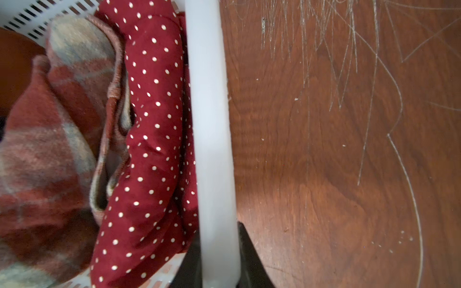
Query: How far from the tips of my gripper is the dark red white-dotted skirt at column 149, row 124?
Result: 106 mm
